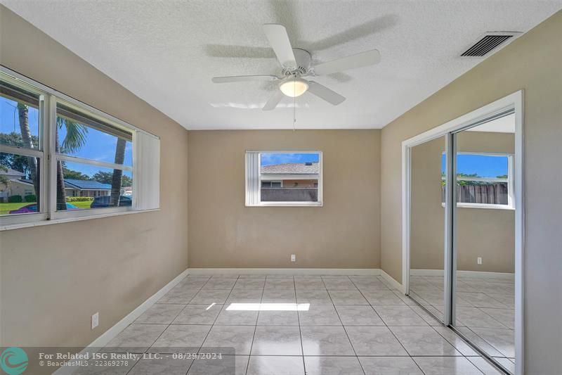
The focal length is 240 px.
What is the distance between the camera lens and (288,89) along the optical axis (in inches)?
79.8

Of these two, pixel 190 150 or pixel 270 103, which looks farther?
pixel 190 150

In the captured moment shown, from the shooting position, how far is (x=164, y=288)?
3.50m

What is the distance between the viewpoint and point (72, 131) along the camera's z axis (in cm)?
206

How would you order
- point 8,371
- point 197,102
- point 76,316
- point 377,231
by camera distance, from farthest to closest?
point 377,231 → point 197,102 → point 76,316 → point 8,371

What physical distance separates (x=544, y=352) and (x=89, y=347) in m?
3.43

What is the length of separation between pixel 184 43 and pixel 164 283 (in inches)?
123

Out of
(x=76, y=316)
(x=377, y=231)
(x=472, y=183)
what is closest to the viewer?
(x=76, y=316)

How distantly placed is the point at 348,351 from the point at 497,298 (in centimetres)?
135

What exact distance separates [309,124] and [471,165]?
7.62 feet

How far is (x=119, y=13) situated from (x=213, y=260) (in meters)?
3.72

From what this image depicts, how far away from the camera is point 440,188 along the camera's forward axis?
2809 millimetres

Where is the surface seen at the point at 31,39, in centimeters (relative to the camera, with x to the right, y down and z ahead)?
(-169, -100, 166)

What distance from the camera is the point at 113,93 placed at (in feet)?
8.09

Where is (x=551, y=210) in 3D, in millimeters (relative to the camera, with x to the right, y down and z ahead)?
(1706, 142, 1538)

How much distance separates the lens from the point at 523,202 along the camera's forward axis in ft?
5.63

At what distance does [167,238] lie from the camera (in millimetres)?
3615

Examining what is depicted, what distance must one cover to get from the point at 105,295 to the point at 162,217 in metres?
1.30

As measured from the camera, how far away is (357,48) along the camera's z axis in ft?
6.22

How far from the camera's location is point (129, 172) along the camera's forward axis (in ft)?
9.34

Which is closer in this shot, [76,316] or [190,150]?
[76,316]

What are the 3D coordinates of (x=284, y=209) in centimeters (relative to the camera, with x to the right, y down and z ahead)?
(6, 39, 438)
